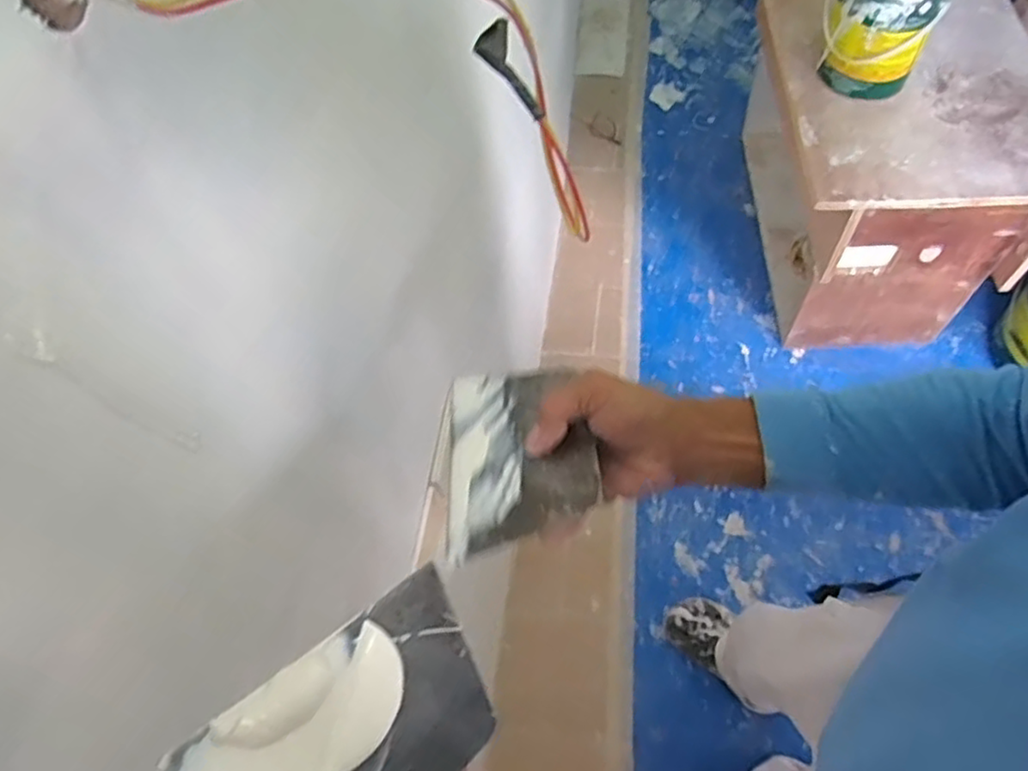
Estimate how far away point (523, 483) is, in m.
0.44
